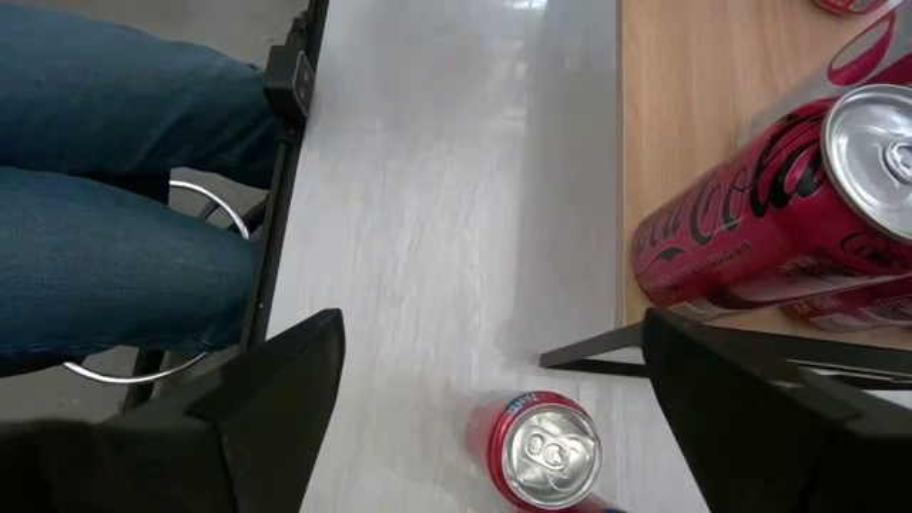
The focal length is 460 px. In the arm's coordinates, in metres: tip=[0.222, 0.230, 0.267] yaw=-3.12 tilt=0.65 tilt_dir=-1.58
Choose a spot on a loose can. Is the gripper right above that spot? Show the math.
Loose can: pixel (540, 449)
Where the gripper would land: (459, 379)
Error right in the image ~ 0.038 m
Error up in the image ~ -0.040 m
Image right, in the arm's axes = (cos(yaw), sin(yaw)) = (cos(-3.12), sin(-3.12)) = (-1.000, -0.022)
Image up, in the arm's axes = (-sin(yaw), cos(yaw)) = (0.022, -1.000)
Move = error right * image right + error up * image up = 0.038 * (-1.000, -0.022) + (-0.040) * (0.022, -1.000) = (-0.039, 0.039) m
Goal = tip + move = (0.222, 0.230) + (-0.039, 0.039) = (0.183, 0.269) m
Distance to move = sqrt((-0.039)**2 + 0.039**2) = 0.055 m
Lined up (within 0.02 m)? 0.055 >= 0.02, so no
